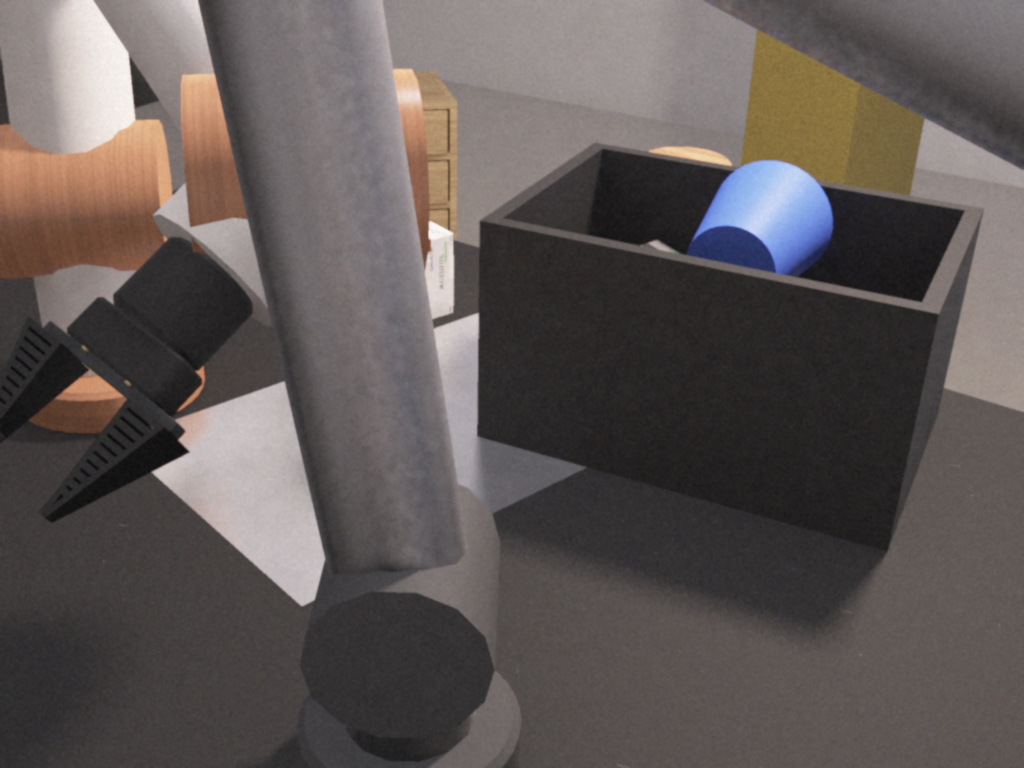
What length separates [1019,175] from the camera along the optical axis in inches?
163.84

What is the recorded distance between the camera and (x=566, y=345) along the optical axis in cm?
81.9

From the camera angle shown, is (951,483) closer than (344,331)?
No

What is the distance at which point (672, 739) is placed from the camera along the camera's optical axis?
627mm

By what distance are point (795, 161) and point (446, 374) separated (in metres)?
1.925

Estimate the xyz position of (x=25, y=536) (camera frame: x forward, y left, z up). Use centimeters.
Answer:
(76.8, 31.2, -9.8)

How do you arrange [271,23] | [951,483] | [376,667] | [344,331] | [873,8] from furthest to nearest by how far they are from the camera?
[951,483] → [376,667] → [344,331] → [271,23] → [873,8]

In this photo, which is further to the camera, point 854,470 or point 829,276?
point 829,276

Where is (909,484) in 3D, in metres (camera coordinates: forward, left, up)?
(0.818, -0.271, -0.069)

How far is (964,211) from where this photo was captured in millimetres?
848

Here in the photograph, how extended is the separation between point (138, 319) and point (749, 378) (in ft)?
1.254

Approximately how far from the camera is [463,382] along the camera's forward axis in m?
0.962

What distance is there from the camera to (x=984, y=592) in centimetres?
74.2

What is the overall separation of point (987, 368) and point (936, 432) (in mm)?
2227

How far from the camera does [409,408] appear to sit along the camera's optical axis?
1.575 ft

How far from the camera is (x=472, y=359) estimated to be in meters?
0.997

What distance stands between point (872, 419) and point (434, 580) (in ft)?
1.148
